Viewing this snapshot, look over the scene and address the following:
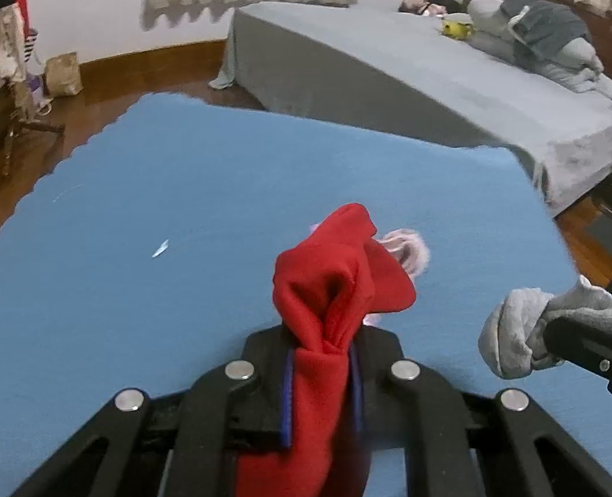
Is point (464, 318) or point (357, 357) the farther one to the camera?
point (464, 318)

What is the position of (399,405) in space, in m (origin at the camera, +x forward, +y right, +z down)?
(0.070, 0.020, 0.034)

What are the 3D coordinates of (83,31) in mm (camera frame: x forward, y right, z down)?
(1581, -1398, -1286)

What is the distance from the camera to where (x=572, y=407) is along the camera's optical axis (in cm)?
19.4

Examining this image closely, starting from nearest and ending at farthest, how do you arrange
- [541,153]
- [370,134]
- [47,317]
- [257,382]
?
[257,382]
[47,317]
[370,134]
[541,153]

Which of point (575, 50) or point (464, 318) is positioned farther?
point (575, 50)

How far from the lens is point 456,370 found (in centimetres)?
22.1

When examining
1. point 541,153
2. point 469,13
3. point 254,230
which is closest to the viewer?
point 254,230

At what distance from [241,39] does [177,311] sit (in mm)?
1838

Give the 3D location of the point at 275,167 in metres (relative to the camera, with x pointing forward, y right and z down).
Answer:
(0.374, -0.033, -0.086)

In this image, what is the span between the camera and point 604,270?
1.040 m

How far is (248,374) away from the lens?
3.03 inches

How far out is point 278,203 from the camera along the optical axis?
331mm

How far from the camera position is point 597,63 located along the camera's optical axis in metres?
1.254

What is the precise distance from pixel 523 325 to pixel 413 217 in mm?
205

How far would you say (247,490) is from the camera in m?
0.072

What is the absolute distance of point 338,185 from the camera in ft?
1.183

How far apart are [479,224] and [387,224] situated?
104 millimetres

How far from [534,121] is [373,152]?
608mm

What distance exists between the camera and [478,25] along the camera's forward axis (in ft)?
5.021

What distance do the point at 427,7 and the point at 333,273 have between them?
3.261 m

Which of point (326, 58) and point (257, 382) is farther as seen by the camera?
point (326, 58)

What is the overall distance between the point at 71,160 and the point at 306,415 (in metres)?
0.427
